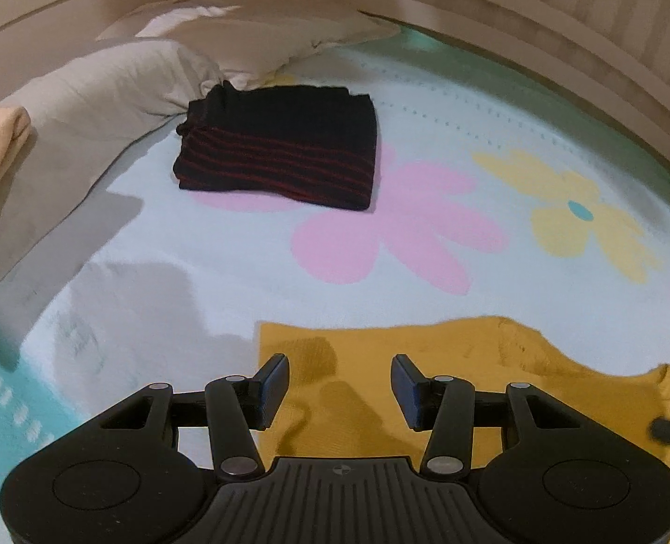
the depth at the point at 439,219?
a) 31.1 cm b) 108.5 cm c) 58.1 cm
a) 31.1 cm
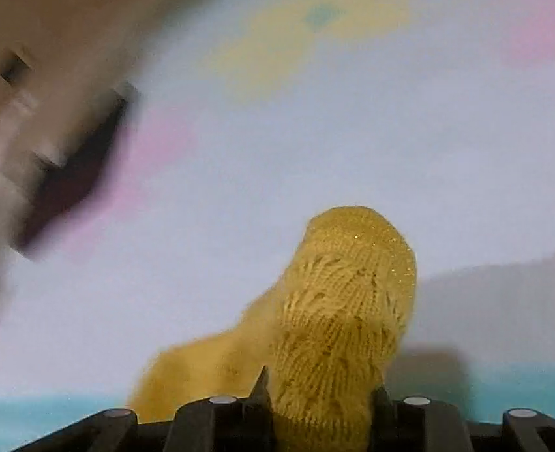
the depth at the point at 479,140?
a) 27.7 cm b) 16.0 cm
a) 27.7 cm
